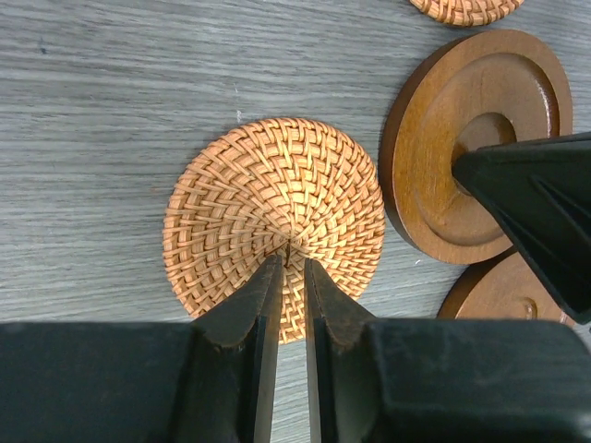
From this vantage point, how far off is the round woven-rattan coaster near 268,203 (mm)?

141 mm

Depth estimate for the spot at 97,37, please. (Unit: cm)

11.3 cm

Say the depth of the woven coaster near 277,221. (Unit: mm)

145 mm

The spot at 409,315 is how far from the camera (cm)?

19.6 cm

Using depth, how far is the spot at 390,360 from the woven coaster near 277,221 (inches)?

4.5 in

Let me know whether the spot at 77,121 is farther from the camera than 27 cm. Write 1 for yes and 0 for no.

0

